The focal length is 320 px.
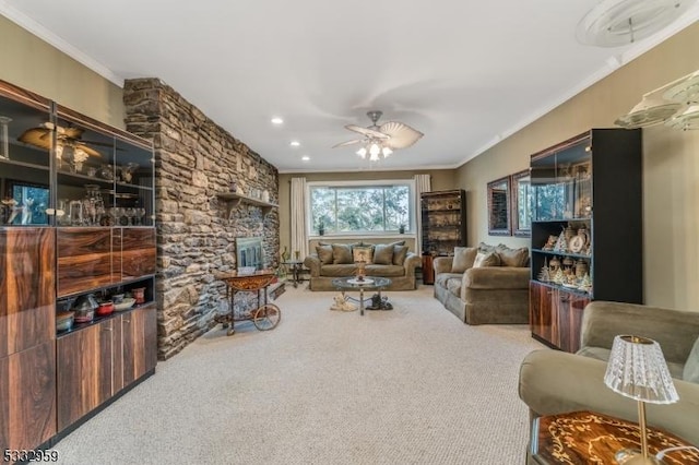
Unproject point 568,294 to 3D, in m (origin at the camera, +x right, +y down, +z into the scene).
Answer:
(2.01, 0.57, 2.96)

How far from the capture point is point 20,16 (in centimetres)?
205

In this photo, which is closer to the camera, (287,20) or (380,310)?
(287,20)

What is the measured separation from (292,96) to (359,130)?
0.80 meters

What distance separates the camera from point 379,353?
3168 millimetres

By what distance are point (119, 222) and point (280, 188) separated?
5.13 metres

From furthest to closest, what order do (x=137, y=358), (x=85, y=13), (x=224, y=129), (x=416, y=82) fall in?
(x=224, y=129) → (x=416, y=82) → (x=137, y=358) → (x=85, y=13)

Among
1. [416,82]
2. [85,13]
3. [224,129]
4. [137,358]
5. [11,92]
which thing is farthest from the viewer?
[224,129]

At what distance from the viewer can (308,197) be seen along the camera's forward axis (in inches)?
300

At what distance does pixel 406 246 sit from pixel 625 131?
4894 mm

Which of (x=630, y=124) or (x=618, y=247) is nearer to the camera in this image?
(x=630, y=124)

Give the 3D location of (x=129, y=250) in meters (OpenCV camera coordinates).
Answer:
(-1.71, 0.14, 2.50)

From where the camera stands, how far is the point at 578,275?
3014 millimetres

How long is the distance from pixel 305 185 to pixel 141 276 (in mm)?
5206

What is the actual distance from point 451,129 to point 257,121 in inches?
107

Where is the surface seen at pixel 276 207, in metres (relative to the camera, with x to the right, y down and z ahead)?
(-1.60, -0.54, 7.11)

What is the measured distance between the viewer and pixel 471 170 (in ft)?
21.4

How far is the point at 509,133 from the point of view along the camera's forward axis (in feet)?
15.6

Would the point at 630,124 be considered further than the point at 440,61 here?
No

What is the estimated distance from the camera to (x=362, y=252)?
4816 millimetres

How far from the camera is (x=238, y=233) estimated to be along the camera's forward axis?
4980 millimetres

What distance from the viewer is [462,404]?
7.34 ft

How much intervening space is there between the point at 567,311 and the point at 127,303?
3769 millimetres
